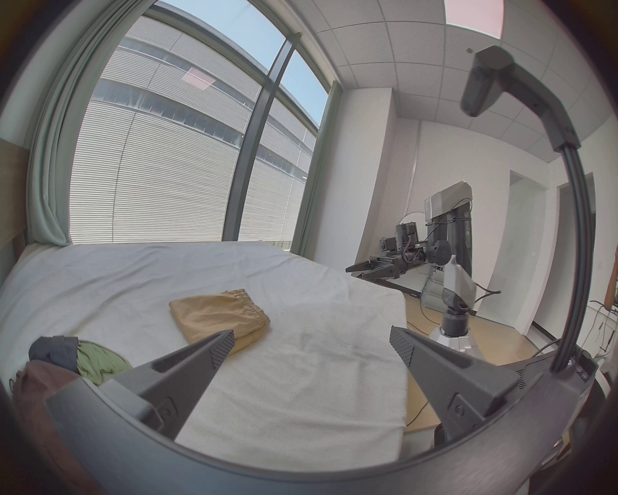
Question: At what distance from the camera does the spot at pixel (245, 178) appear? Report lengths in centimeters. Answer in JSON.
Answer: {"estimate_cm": 138.7}

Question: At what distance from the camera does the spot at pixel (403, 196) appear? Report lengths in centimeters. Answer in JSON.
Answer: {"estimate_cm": 237.4}

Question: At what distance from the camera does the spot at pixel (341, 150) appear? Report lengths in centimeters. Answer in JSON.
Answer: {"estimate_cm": 205.0}

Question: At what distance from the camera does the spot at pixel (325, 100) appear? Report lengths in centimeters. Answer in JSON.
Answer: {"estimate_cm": 208.9}

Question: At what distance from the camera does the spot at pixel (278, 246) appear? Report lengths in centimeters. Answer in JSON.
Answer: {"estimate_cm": 211.2}

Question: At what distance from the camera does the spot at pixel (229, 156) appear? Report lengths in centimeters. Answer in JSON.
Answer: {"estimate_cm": 129.4}

